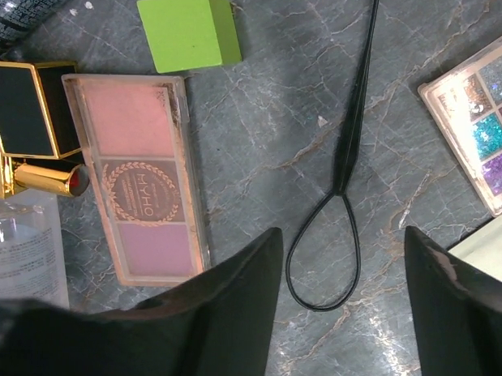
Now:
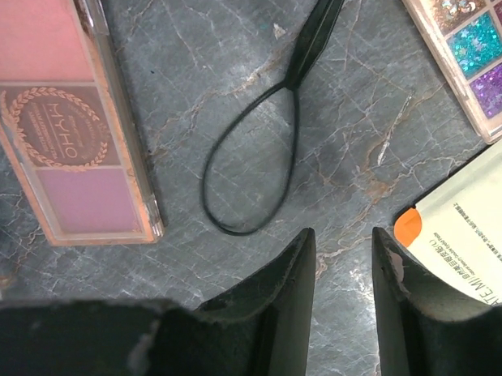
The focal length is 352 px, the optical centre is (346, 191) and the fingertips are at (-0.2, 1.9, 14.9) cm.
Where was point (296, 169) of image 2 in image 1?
[329, 229]
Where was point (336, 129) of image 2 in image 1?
[365, 198]
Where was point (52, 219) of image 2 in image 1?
[124, 263]
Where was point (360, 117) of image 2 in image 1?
[385, 190]
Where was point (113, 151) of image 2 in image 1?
[181, 212]
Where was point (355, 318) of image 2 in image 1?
[372, 362]
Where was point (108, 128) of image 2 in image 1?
[180, 194]
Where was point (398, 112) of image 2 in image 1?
[418, 186]
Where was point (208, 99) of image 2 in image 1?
[260, 171]
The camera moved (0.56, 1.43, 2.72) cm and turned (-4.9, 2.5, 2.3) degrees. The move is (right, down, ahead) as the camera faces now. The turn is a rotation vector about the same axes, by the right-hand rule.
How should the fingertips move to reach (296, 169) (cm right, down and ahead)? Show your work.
Match in image 1: (329, 229)
Lens distortion: small
Corrected for the turn = (329, 229) rotated by (4.9, -2.5, -2.3) degrees = (315, 200)
Disparity in y = 200 - 169 = 31 px
Pixels from centre = 200 - 191 = 9 px
Depth = (focal length * move down - pixels from centre * move ahead) / disparity = (352 * 1.43 - 9 * 2.72) / 31 = (503.36 - 24.48) / 31 = 478.88 / 31 = 15.4 cm
Right of the camera = (x - centre x) * depth / focal length = (296 - 346) * 15.4 / 352 = -2.2 cm
Down from the camera = (y - centre y) * depth / focal length = (169 - 191) * 15.4 / 352 = -1.0 cm
From the fingertips = (right, down, depth) - fingertips = (-2.2, -1.0, 15.4) - (-0.2, 1.9, 14.9) = (-2.0, -2.9, 0.5) cm
Between the fingers? no
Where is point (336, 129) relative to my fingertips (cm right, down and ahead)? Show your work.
Match in image 1: (365, 198)
Lens distortion: small
Corrected for the turn = (365, 198) rotated by (4.9, -2.5, -2.3) degrees = (349, 167)
Disparity in y = 167 - 129 = 38 px
Pixels from centre = 167 - 191 = -24 px
Depth = (focal length * move down - pixels from centre * move ahead) / disparity = (352 * 1.43 - (-24) * 2.72) / 38 = (503.36 - (-65.28)) / 38 = 568.64 / 38 = 15.0 cm
Right of the camera = (x - centre x) * depth / focal length = (336 - 346) * 15.0 / 352 = -0.4 cm
Down from the camera = (y - centre y) * depth / focal length = (129 - 191) * 15.0 / 352 = -2.6 cm
From the fingertips = (right, down, depth) - fingertips = (-0.4, -2.6, 15.0) - (-0.2, 1.9, 14.9) = (-0.2, -4.5, 0.1) cm
Between the fingers? no
